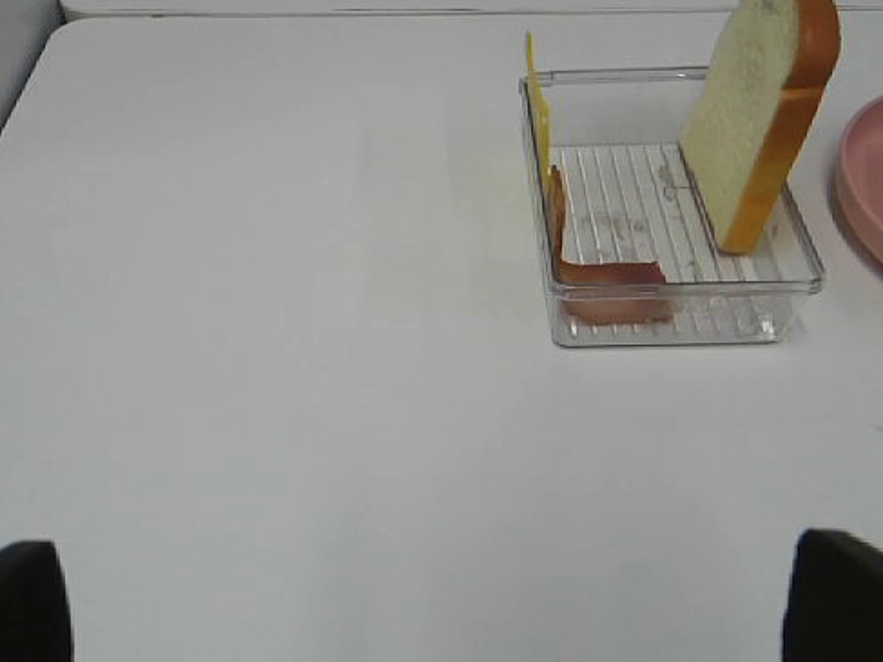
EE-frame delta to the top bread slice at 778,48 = 18.0 cm to the right, 5.9 cm up, 36.9 cm forward
